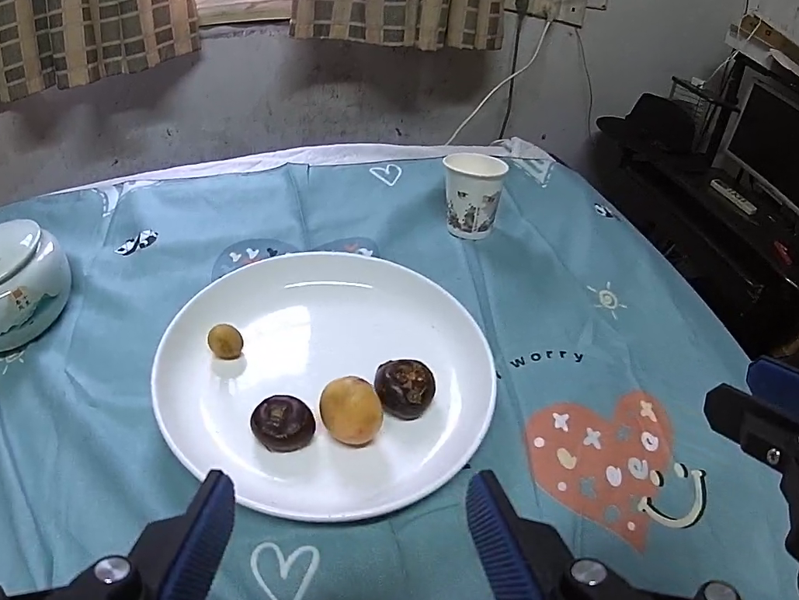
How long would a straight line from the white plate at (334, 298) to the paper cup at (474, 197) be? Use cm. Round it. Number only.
19
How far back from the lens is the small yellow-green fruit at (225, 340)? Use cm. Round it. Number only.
36
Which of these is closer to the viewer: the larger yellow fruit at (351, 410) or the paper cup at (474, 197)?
larger yellow fruit
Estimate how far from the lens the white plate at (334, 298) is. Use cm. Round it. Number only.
42
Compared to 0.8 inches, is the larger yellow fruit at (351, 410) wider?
yes
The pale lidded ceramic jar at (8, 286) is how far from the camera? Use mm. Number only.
339
